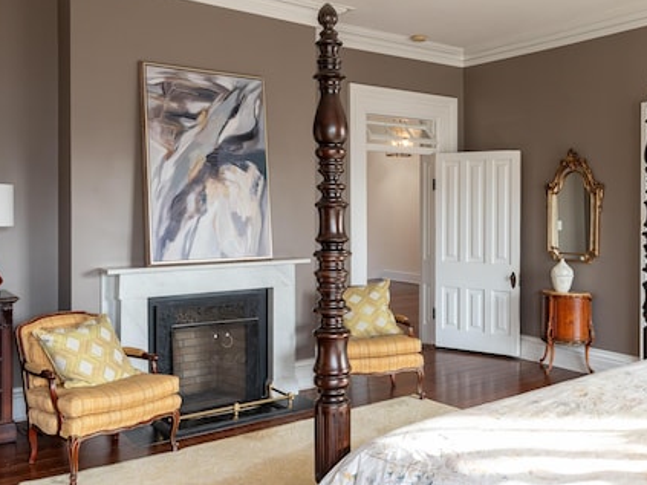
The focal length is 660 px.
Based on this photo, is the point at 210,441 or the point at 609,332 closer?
the point at 210,441

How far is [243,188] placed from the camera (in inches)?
191

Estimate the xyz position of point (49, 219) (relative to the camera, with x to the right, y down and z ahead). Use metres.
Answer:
(-1.84, -0.16, 4.65)

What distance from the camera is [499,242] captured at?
239 inches

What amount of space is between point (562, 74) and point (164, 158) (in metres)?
3.51

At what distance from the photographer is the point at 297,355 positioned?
17.7 ft

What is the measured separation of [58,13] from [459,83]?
3.82m

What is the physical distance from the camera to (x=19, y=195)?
455cm

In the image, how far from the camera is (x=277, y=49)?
508 centimetres

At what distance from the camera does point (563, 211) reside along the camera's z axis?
5.75m

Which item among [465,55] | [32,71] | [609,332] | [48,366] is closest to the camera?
[48,366]

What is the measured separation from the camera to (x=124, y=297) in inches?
173

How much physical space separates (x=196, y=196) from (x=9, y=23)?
1.64 m

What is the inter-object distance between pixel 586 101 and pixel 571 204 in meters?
0.91

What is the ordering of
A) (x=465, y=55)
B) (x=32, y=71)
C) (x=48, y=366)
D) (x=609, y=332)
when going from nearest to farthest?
(x=48, y=366) < (x=32, y=71) < (x=609, y=332) < (x=465, y=55)

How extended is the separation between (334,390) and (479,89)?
4789mm

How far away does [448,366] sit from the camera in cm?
587

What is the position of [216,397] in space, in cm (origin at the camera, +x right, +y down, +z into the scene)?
(-74, 108, 479)

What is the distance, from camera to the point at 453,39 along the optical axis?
6.08 metres

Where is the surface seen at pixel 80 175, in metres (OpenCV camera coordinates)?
(-1.54, -0.43, 4.35)

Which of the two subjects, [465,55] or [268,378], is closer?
[268,378]

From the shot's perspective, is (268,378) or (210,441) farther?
(268,378)

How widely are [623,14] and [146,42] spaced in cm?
367
